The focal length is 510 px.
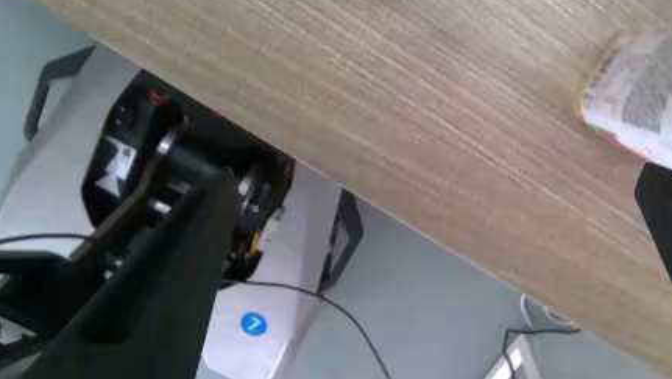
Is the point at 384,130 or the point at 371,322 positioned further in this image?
the point at 371,322

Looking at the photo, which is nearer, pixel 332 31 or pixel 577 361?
pixel 332 31

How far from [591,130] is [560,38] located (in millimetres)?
54

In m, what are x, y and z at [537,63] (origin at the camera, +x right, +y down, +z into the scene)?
(0.111, -0.070, 0.272)

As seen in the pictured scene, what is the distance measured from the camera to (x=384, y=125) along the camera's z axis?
29.3 centimetres

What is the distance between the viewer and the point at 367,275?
114.6 centimetres

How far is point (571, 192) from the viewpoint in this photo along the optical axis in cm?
28.7

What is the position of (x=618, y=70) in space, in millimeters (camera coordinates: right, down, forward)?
(136, -57, 233)

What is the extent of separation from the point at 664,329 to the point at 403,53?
9.47 inches

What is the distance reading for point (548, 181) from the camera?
0.942ft

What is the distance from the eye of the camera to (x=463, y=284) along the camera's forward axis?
1.122m

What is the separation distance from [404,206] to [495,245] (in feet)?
0.199

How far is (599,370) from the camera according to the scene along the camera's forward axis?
1.135 m

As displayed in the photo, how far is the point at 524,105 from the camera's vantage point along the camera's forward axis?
0.279m

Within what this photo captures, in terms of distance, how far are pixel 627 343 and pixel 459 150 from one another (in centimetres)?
17.2

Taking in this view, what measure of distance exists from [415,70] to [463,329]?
0.980 meters

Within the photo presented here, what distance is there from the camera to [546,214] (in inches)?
11.51

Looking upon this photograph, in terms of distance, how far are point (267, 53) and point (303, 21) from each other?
0.089ft

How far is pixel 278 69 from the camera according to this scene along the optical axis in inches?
11.60

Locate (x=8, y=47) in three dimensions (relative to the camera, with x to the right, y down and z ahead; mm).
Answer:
(-634, -276, 1082)

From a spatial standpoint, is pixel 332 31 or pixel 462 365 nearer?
pixel 332 31
